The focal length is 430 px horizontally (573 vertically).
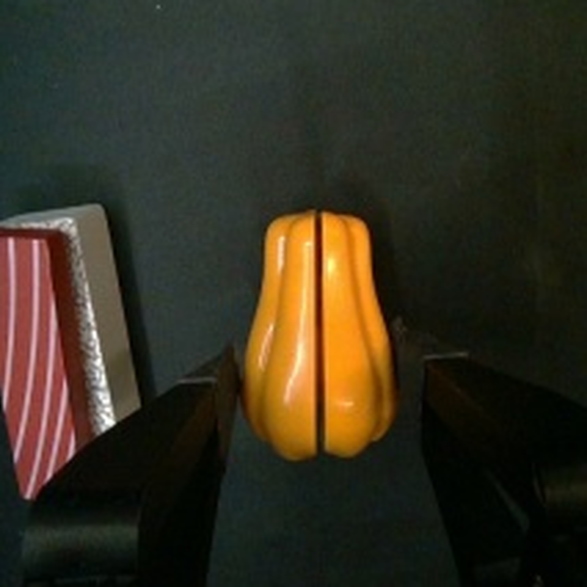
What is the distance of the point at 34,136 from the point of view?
6.15 inches

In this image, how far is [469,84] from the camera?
0.133 meters

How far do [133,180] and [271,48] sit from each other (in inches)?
2.36

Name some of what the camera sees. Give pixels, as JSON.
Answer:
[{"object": "squash", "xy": [321, 329]}, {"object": "red-and-white block", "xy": [50, 348]}]

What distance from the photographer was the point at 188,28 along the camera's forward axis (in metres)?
0.141

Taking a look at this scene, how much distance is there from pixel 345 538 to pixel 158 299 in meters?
0.102

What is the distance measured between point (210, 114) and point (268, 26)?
0.094 feet

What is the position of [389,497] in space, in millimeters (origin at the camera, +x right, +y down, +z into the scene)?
(37, 59, 166)

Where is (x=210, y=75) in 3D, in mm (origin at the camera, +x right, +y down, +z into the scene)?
(-27, -54, 144)

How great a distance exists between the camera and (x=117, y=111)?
15.0 cm

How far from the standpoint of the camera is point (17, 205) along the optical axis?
0.163m

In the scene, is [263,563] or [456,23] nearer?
[456,23]

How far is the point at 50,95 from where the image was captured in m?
0.152

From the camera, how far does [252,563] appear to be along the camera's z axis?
0.595ft

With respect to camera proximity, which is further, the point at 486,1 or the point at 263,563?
the point at 263,563

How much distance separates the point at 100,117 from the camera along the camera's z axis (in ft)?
0.497

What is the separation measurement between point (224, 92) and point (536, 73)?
3.90 inches
